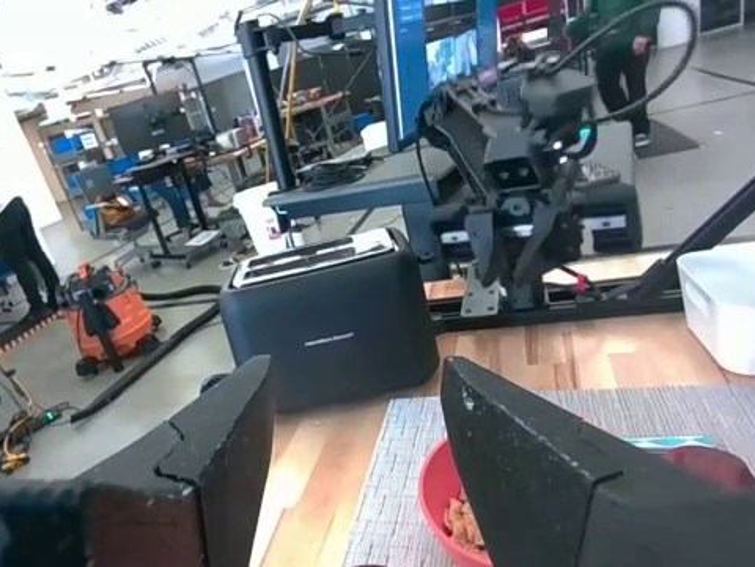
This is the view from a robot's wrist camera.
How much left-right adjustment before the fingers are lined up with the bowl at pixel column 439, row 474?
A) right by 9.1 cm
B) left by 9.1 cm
A
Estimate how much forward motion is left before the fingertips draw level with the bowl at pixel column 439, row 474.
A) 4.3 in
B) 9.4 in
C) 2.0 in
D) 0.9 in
B
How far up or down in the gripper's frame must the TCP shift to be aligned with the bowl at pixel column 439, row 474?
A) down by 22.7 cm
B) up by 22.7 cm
A
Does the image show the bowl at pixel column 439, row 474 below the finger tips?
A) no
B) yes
B
